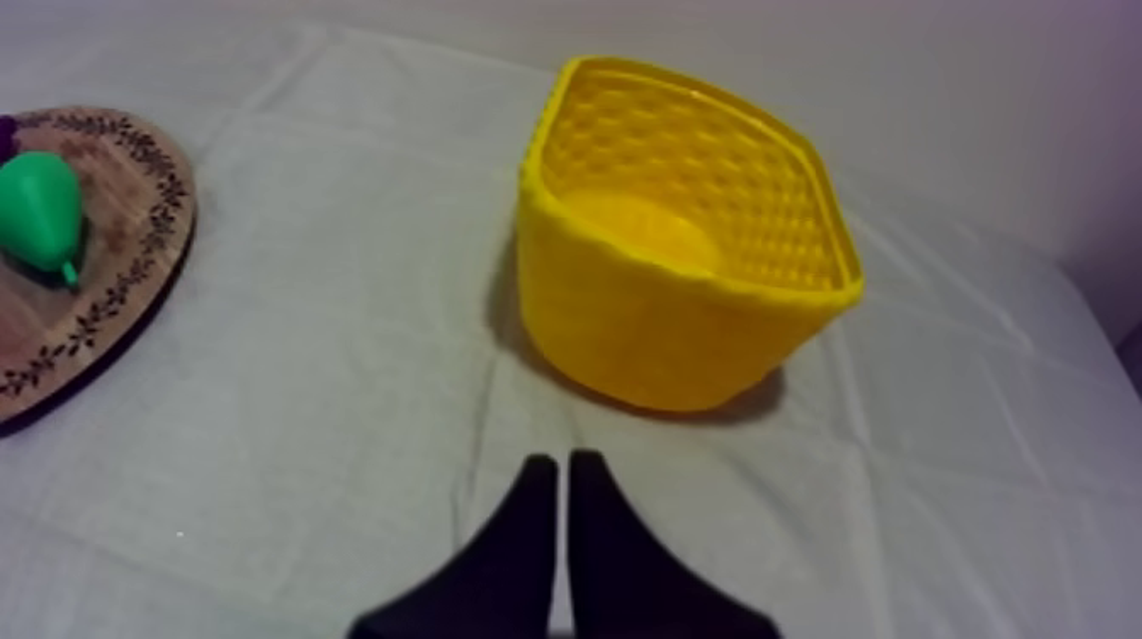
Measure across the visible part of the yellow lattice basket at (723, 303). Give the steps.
True size ≈ 15.9 cm
Edge pixels: (520, 185), (839, 311)
Size in pixels = sqrt((839 - 520)^2 + (311 - 185)^2) = 343 px
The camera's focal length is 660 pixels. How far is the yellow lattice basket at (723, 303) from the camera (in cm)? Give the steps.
Depth = focal length * true size / size in pixels = 660 * 15.9 / 343 = 30.6 cm
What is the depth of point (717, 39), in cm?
59.5
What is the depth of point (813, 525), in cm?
33.4
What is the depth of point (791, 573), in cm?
30.9
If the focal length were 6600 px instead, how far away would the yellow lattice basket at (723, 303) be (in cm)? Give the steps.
Depth = focal length * true size / size in pixels = 6600 * 15.9 / 343 = 305.9 cm
